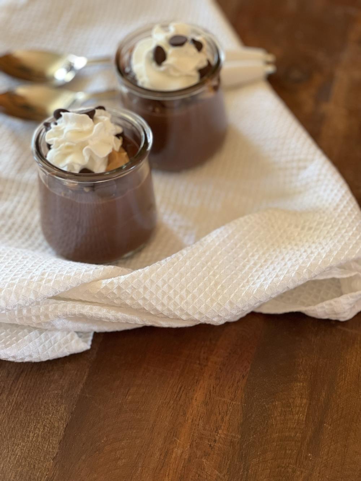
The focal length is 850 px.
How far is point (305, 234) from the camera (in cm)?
51.6
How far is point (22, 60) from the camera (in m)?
0.645
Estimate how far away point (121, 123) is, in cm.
53.1
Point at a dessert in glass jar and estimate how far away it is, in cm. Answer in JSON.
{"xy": [94, 183], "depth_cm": 49.0}
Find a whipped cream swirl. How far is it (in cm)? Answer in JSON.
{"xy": [169, 58], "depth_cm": 55.1}
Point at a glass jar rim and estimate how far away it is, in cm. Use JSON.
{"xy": [100, 175], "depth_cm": 48.8}
